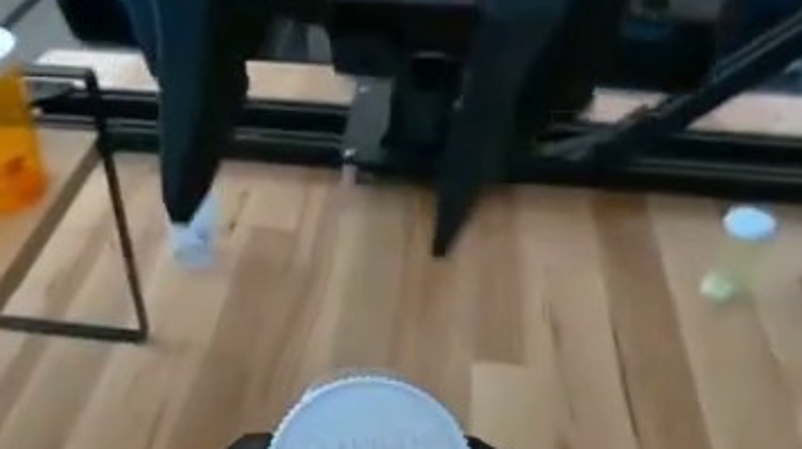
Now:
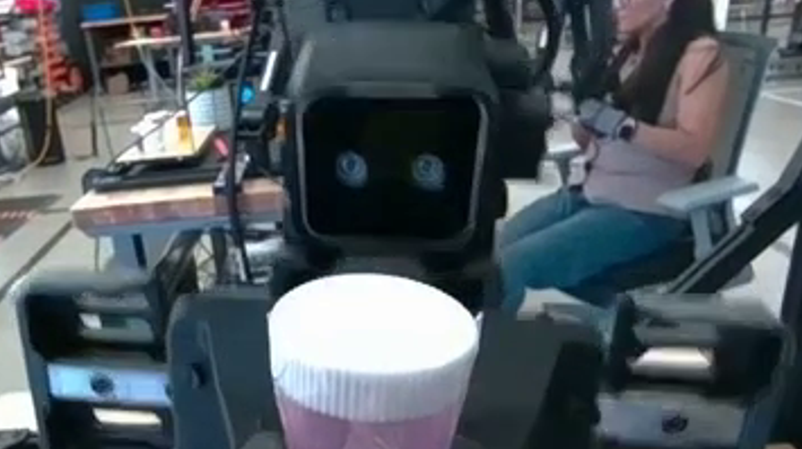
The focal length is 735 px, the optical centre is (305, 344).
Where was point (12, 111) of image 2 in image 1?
out of view
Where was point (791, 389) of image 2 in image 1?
out of view
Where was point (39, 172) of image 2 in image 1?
out of view
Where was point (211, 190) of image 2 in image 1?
out of view
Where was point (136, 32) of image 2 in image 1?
out of view
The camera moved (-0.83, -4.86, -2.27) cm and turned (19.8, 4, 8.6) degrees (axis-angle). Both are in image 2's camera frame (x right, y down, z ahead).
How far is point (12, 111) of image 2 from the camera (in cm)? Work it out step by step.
Same point in image 1: out of view, so can't triangulate
Estimated depth ≈ 588.2 cm
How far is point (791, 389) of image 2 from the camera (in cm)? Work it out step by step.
Same point in image 1: out of view, so can't triangulate
Estimated depth ≈ 59.5 cm
